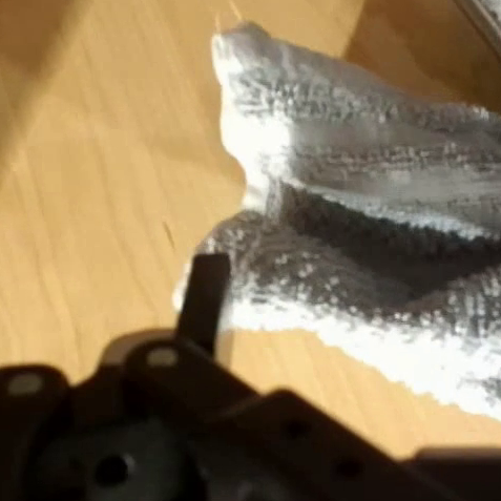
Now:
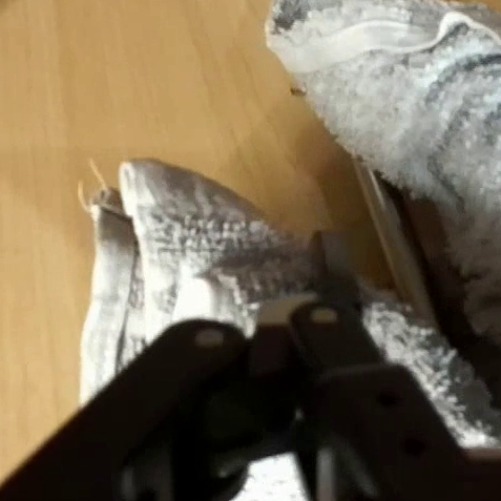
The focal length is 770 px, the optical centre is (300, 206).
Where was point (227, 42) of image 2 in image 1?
out of view
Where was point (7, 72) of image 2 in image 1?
[121, 35]
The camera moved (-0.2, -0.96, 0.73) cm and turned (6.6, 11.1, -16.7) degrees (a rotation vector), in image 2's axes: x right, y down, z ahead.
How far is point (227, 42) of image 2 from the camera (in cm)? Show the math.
In image 1: out of view, so can't triangulate
Depth ≈ 30.3 cm
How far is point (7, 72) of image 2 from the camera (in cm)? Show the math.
In image 1: (121, 35)
Lens distortion: small
Without the rotation = (121, 35) rotated by (-6.6, -11.1, 16.7) degrees = (10, 50)
Shift in y = 50 - 72 = -22 px
Pixels from centre = 50 - 206 = -156 px
Depth = (focal length * move down - pixels from centre * move ahead) / shift = (770 * (-0.96) - (-156) * 0.73) / (-22) = (-739.2 - (-113.88)) / (-22) = -625.32 / (-22) = 28.4 cm
